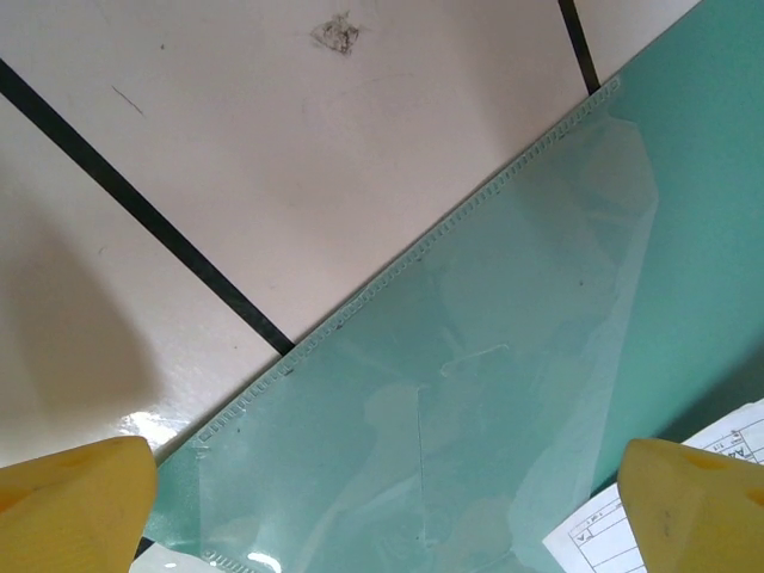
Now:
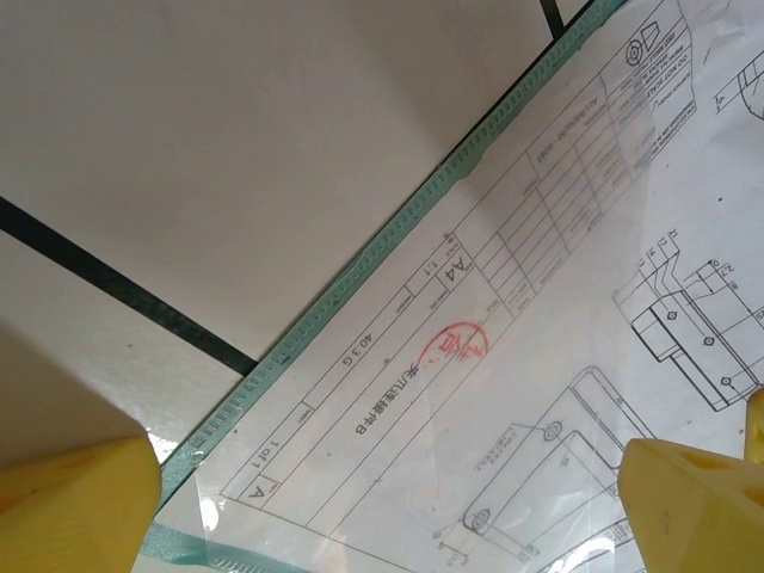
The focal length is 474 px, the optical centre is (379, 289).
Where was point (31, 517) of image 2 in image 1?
on the gripper
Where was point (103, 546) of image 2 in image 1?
on the gripper
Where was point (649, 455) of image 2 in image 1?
on the gripper
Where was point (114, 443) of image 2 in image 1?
on the gripper
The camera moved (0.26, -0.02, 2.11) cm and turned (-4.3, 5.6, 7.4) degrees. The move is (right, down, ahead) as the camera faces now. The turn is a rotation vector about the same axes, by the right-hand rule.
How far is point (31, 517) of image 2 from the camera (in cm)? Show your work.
In image 1: it moves with the camera, so can't triangulate
Depth by eye ≈ 6.3 cm
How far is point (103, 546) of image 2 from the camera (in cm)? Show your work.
In image 1: it moves with the camera, so can't triangulate
Depth by eye ≈ 7.8 cm
